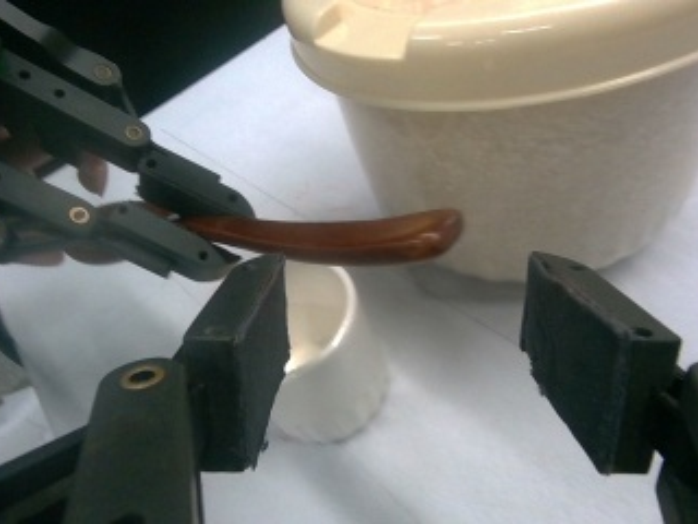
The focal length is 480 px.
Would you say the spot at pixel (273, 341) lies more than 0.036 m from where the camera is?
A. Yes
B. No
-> A. Yes
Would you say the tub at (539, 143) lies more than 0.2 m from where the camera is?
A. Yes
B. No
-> B. No
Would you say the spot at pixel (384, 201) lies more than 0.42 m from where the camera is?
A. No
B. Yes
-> A. No
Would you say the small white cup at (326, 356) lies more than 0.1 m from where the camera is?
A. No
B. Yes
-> B. Yes
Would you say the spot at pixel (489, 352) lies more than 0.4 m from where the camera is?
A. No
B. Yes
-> A. No
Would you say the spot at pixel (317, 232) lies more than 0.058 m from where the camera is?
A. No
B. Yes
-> B. Yes
